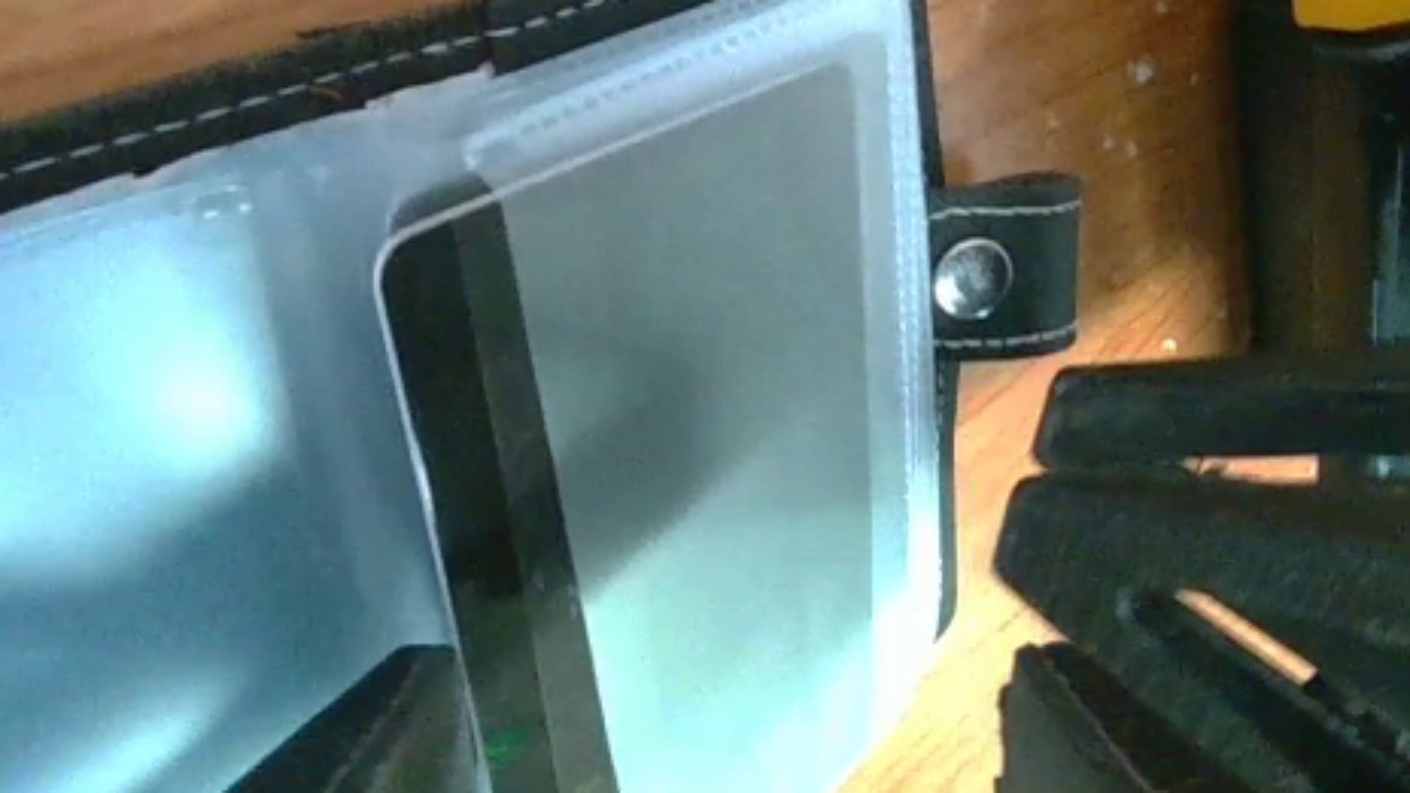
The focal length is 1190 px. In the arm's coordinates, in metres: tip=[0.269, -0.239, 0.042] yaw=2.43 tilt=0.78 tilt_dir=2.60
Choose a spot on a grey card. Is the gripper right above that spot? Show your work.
Grey card: pixel (667, 432)
Going straight down, the gripper lands at: (583, 619)
Gap right in the image ≈ 0.010 m
Gap up in the image ≈ 0.014 m
Image right, in the arm's axes = (cos(yaw), sin(yaw)) = (cos(2.43), sin(2.43)) = (-0.757, 0.653)
Image up, in the arm's axes = (-sin(yaw), cos(yaw)) = (-0.653, -0.757)
Move = gap right × image right + gap up × image up = 0.010 × (-0.757, 0.653) + 0.014 × (-0.653, -0.757) = (-0.017, -0.004) m
New position = tip + move = (0.269, -0.239) + (-0.017, -0.004) = (0.252, -0.243) m
Length of the move = √((-0.017)² + (-0.004)²) = 0.017 m
Lined up (within 0.02 m)? 0.017 < 0.02, so yes
